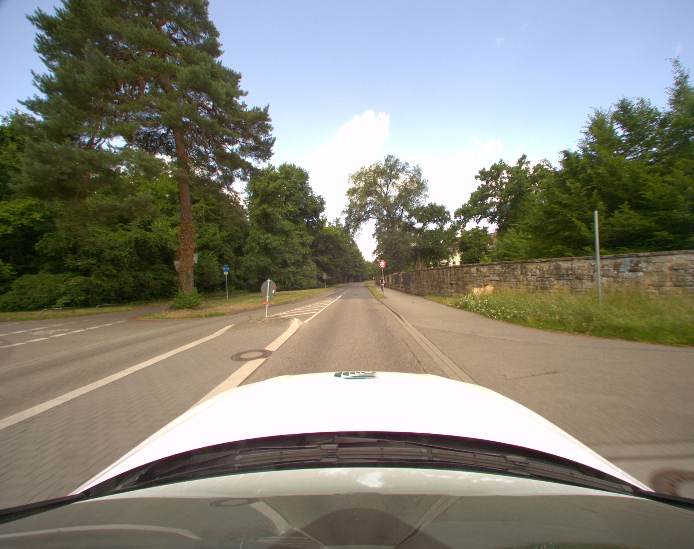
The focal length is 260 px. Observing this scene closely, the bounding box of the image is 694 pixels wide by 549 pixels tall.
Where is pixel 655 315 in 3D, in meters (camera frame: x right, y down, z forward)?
(6.95, 0.95, 5.94)

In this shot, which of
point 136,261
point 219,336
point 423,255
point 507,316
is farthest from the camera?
point 423,255

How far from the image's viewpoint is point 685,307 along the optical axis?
560 centimetres

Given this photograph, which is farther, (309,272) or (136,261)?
(309,272)

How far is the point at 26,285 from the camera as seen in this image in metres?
16.2

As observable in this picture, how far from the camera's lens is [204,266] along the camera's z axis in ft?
92.6

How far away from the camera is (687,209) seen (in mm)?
8626

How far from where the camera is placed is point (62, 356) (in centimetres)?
613

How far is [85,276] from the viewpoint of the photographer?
61.2 ft

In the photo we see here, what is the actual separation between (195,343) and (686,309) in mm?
10853

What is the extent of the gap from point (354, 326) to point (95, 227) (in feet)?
39.3

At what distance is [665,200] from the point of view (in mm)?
9573

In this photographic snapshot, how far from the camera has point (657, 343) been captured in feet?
15.7

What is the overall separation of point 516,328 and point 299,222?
1574 inches

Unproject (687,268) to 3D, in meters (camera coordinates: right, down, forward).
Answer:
(10.60, -0.15, 8.19)

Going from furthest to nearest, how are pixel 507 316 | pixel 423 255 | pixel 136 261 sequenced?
pixel 423 255, pixel 136 261, pixel 507 316

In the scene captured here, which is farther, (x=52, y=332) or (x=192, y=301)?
(x=192, y=301)

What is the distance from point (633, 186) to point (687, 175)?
4.34ft

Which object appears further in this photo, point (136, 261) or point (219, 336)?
point (136, 261)

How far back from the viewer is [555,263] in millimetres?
10759

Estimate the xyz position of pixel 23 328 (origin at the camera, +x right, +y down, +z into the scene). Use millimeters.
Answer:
(-12686, 2120, 10030)

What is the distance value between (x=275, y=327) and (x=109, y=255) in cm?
1861

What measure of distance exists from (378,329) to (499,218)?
53.7 meters
